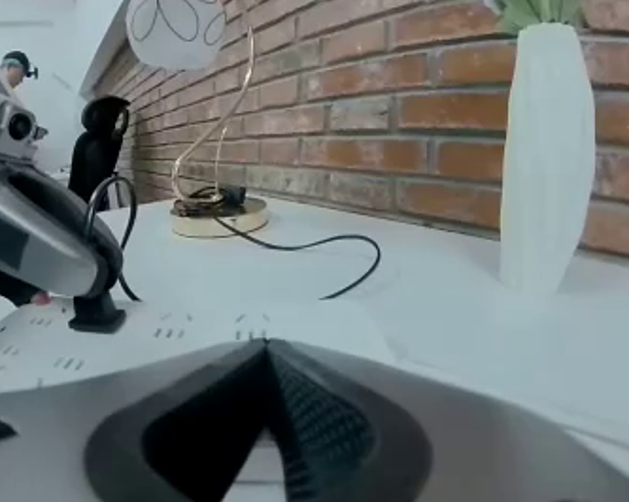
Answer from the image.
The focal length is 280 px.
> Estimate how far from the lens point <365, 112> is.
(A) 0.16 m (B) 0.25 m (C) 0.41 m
C
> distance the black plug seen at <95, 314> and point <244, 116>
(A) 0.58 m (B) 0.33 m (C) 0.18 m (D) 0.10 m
A
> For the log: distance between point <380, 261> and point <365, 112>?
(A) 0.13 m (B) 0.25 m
B
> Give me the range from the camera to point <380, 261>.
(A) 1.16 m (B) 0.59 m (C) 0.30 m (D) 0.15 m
C
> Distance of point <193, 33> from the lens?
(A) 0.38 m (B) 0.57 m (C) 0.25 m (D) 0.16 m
C
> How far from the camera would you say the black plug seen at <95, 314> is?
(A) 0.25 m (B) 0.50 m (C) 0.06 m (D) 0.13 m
D
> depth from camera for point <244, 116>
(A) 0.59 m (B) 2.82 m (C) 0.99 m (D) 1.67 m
A
